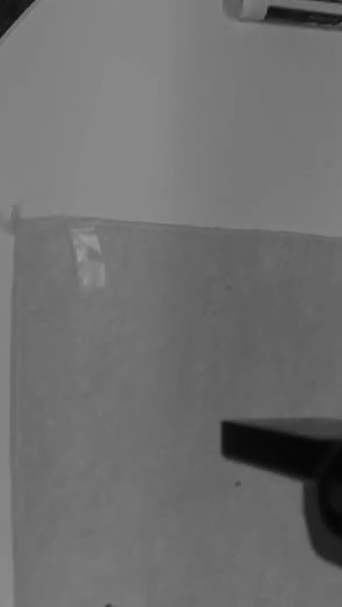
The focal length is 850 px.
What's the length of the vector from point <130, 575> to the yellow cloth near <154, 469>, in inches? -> 2.6 in
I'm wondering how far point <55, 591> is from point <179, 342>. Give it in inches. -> 6.7 in
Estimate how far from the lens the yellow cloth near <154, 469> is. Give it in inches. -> 20.7 in
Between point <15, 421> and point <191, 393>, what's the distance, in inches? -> 4.4 in
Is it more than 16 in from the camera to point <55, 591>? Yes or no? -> yes
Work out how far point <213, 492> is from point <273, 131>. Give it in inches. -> 9.3 in
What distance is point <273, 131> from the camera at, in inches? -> 22.1 in
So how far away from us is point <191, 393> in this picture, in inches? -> 21.1 in
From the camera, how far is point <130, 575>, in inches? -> 20.4 in
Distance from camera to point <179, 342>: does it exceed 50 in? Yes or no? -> no
